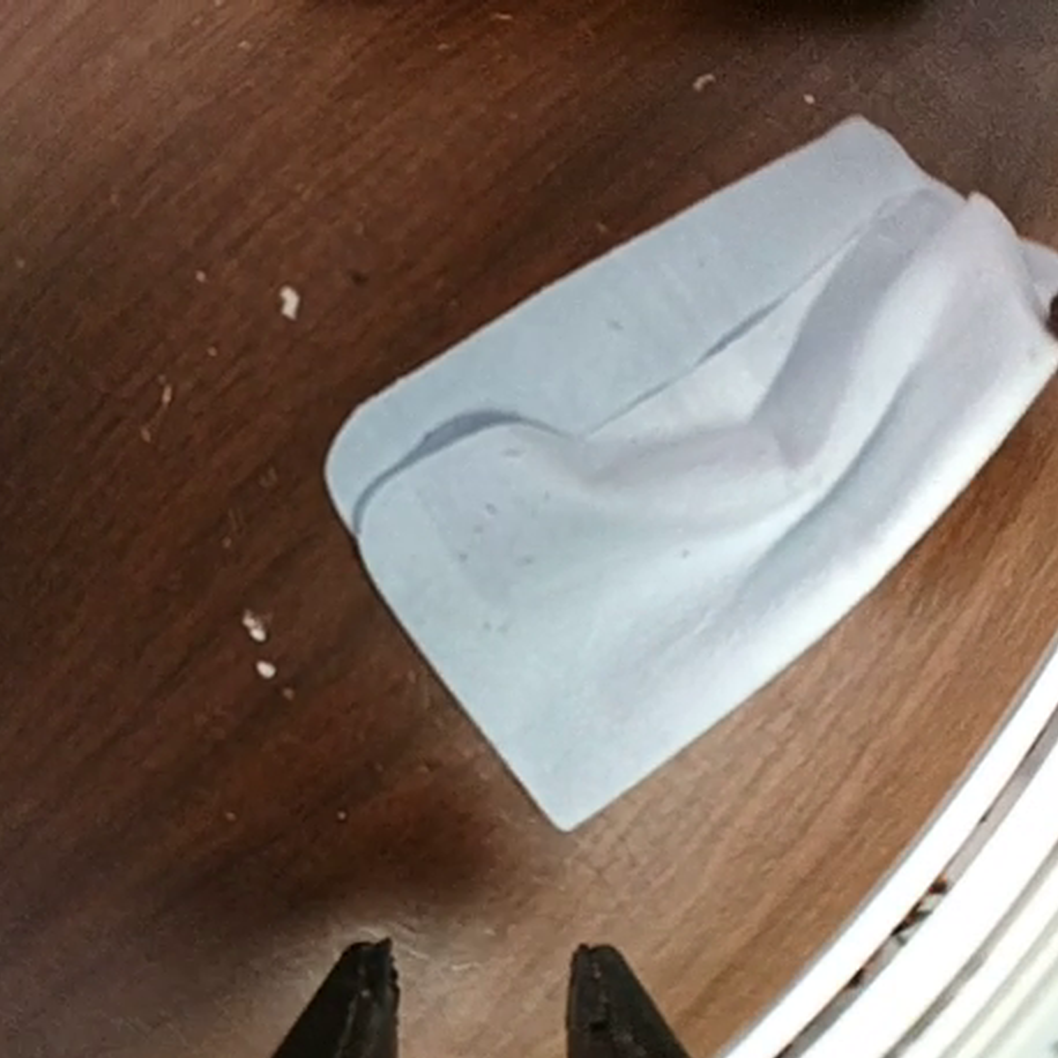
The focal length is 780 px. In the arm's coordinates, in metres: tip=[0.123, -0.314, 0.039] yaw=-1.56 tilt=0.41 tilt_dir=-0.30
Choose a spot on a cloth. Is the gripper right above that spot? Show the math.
Cloth: pixel (629, 497)
Spot straight below the gripper: (456, 886)
Offset right in the image ≈ 0.026 m
Offset up in the image ≈ 0.064 m
Image right, in the arm's axes = (cos(yaw), sin(yaw)) = (cos(-1.56), sin(-1.56)) = (0.011, -1.000)
Image up, in the arm's axes = (-sin(yaw), cos(yaw)) = (1.000, 0.011)
Move = offset right × image right + offset up × image up = 0.026 × (0.011, -1.000) + 0.064 × (1.000, 0.011) = (0.064, -0.025) m
New position = tip + move = (0.123, -0.314) + (0.064, -0.025) = (0.187, -0.339) m
Length of the move = √(0.064² + (-0.025)²) = 0.069 m
Lined up (within 0.02 m)? 0.069 ≥ 0.02, so no
